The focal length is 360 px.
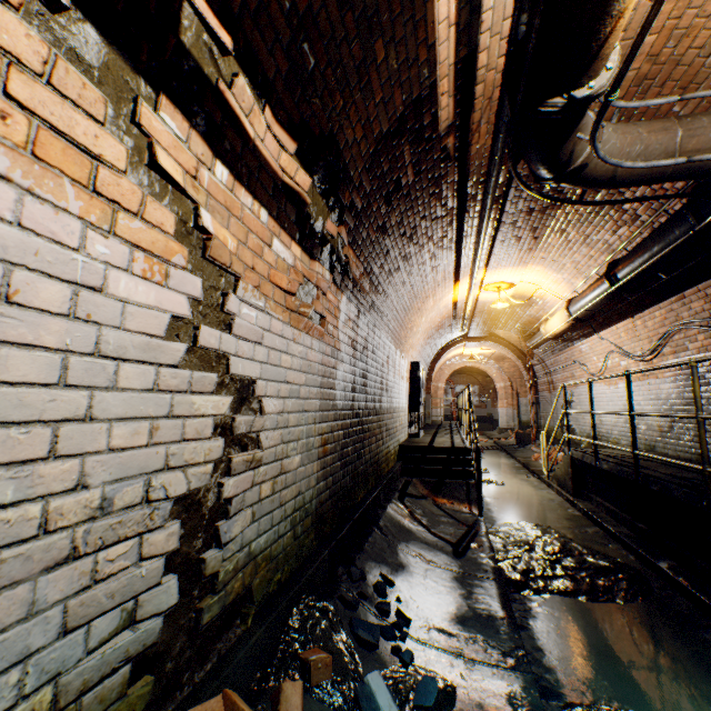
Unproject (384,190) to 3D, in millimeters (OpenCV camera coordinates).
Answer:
(295, -1652, 3561)

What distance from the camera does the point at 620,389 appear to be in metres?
7.59

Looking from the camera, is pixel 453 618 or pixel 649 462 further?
pixel 649 462

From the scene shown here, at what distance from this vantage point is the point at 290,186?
2.13m

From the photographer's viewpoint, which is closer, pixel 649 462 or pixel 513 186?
pixel 513 186

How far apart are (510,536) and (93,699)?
16.1 feet

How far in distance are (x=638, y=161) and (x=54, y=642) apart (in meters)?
4.09

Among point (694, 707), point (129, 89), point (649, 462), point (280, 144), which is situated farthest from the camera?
point (649, 462)

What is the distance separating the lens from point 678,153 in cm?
265

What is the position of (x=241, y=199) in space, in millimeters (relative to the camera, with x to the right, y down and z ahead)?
(-550, -754, 1717)

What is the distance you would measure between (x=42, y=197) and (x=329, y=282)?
2.05 metres

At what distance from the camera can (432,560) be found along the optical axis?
145 inches

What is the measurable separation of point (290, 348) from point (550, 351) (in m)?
11.7

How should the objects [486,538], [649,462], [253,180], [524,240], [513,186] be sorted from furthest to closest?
[524,240] → [649,462] → [513,186] → [486,538] → [253,180]

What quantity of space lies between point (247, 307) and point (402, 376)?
6348 mm

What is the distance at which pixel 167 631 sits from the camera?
1.27 meters

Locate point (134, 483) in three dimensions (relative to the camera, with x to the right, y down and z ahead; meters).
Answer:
(-0.71, 0.42, 1.15)

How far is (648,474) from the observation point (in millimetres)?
4223

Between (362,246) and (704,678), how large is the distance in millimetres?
4186

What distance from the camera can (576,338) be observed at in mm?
9430

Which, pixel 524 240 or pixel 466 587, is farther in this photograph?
pixel 524 240

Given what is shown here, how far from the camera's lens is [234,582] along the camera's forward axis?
1639 mm

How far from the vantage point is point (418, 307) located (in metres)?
7.69
